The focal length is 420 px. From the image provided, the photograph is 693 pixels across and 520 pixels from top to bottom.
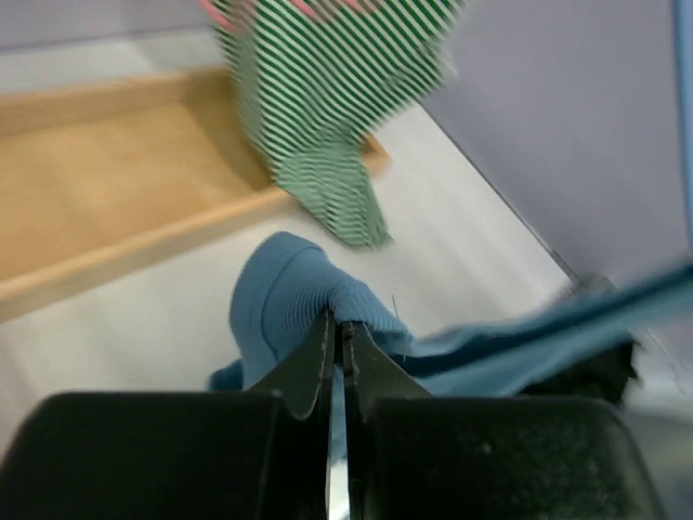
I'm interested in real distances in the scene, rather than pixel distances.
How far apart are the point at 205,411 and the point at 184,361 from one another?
1.518 feet

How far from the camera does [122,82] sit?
1.746ft

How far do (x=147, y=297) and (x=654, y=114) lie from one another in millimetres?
754

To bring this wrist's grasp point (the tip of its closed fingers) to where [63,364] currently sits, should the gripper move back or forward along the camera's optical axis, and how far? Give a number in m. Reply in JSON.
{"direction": "forward", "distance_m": 0.264}

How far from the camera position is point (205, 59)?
0.673m

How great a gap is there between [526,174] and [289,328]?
0.786m

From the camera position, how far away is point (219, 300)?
498 millimetres

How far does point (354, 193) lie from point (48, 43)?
1.545 feet

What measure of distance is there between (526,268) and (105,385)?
24.81 inches

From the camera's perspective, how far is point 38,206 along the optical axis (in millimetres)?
469

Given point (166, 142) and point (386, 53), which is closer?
point (386, 53)

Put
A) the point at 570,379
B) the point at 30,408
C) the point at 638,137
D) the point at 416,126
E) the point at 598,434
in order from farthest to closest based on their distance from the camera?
the point at 416,126 > the point at 638,137 > the point at 570,379 > the point at 30,408 > the point at 598,434

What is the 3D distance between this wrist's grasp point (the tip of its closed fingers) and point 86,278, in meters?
0.392

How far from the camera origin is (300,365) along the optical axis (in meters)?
0.093

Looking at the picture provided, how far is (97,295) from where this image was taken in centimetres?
45.4

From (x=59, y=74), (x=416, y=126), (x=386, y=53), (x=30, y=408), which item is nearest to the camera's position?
(x=30, y=408)

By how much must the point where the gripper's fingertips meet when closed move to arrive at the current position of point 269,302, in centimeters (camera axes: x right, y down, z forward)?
(-2.8, -0.5, 1.1)

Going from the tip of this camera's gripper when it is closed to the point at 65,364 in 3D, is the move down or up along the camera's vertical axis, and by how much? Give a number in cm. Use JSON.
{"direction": "down", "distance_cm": 8.0}

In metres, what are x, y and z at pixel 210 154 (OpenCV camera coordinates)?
(-0.191, -0.152, 0.583)

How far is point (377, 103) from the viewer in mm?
513

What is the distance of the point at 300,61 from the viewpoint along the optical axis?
0.466 meters

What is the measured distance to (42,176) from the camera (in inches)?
19.11

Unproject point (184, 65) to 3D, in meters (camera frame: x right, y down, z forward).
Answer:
(-0.255, -0.309, 0.652)

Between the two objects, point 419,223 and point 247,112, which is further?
point 419,223

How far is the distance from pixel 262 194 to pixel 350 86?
0.547ft

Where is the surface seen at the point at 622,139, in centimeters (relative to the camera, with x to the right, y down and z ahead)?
(44.3, -20.2, 67.5)

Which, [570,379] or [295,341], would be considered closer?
[295,341]
